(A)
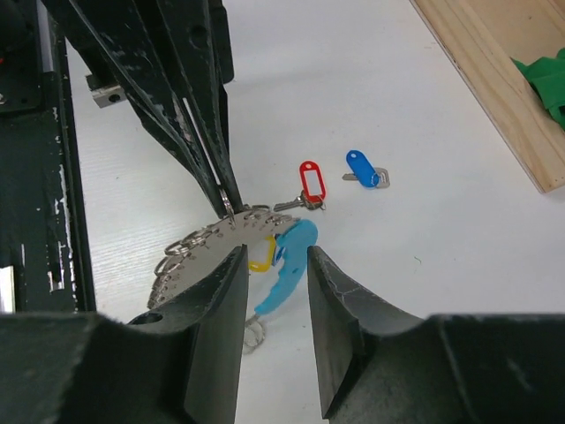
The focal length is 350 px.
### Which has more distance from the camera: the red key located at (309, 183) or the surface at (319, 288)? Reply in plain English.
the red key located at (309, 183)

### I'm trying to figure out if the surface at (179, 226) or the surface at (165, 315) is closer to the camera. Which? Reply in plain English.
I'd say the surface at (165, 315).

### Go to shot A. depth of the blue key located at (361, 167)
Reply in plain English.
37.4 cm, roughly.

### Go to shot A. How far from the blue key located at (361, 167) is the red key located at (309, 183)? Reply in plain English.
Looks like 6.1 cm.

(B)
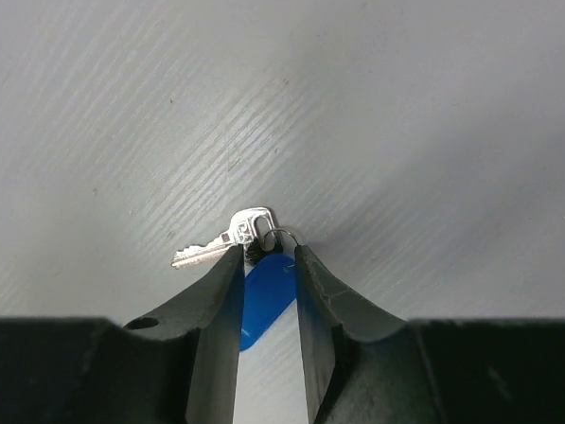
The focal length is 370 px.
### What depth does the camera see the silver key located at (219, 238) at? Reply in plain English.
It's 16.3 cm away.

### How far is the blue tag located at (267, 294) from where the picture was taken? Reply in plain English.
Roughly 15.6 cm from the viewpoint.

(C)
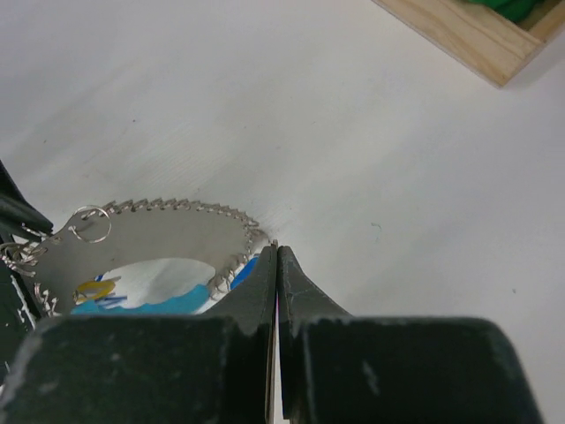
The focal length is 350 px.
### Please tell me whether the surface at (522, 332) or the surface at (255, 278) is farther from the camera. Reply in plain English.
The surface at (522, 332), I'd say.

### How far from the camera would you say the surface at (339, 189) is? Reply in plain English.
The camera is 33.2 cm from the surface at (339, 189).

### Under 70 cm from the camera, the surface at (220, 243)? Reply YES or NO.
YES

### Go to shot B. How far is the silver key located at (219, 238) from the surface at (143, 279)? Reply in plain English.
Close to 4.6 cm.

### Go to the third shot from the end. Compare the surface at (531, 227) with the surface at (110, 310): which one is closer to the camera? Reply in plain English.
The surface at (110, 310) is in front.

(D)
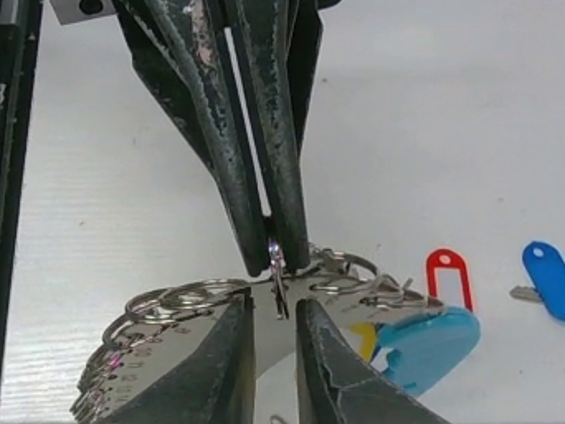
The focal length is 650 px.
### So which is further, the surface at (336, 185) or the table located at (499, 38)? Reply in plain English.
The table located at (499, 38) is further away.

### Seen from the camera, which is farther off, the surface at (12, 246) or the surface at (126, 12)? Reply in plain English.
That would be the surface at (12, 246).

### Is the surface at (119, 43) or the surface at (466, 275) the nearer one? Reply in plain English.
I'd say the surface at (466, 275).

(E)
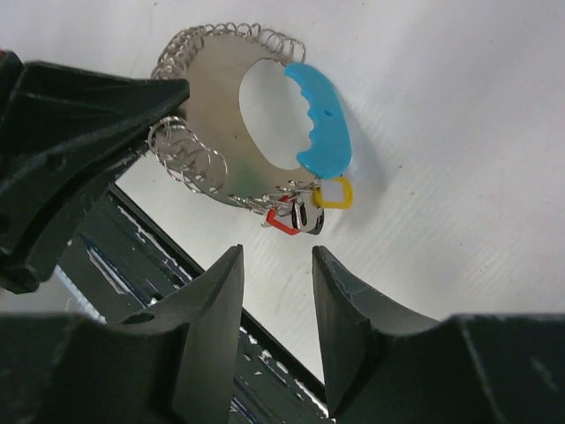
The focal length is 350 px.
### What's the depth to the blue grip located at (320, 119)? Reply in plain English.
Somewhere near 22.5 cm.

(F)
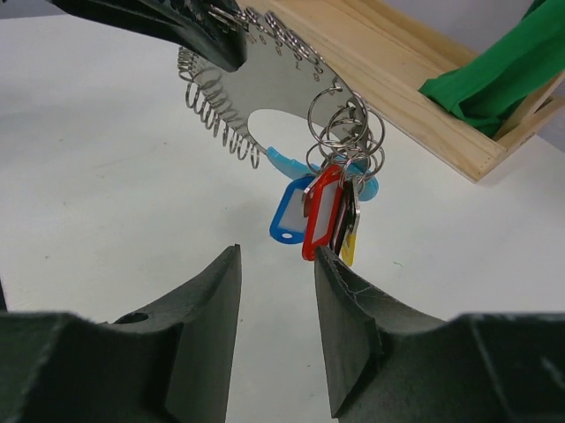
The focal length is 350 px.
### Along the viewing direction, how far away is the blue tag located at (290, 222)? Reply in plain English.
Somewhere near 18.0 cm.

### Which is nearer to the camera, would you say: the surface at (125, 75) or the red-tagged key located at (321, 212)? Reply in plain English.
The red-tagged key located at (321, 212) is nearer the lens.

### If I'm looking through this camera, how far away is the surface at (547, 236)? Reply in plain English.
39.8 cm, roughly.

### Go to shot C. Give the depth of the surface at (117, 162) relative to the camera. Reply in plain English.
Roughly 37.1 cm.

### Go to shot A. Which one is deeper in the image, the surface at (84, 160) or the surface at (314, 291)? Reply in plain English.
That would be the surface at (84, 160).

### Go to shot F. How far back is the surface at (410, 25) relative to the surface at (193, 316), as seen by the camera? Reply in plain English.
55.9 cm behind.

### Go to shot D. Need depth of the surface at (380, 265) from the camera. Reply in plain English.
Depth: 34.3 cm.

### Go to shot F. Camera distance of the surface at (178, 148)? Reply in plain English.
38.8 cm.

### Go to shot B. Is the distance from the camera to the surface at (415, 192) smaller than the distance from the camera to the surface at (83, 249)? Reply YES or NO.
YES

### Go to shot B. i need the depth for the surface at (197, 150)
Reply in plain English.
About 16.0 cm.

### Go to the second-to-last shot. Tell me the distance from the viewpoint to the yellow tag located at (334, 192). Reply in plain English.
It's about 21.0 cm away.

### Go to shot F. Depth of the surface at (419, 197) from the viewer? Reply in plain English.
I'd say 40.5 cm.

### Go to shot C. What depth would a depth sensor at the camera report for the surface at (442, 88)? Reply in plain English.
Close to 34.6 cm.

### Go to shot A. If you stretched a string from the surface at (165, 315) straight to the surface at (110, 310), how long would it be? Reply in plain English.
Around 26.0 cm.

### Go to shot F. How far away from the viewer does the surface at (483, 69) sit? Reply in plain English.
The depth is 37.1 cm.

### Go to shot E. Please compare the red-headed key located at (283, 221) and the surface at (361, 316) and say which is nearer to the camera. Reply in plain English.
The nearer one is the surface at (361, 316).

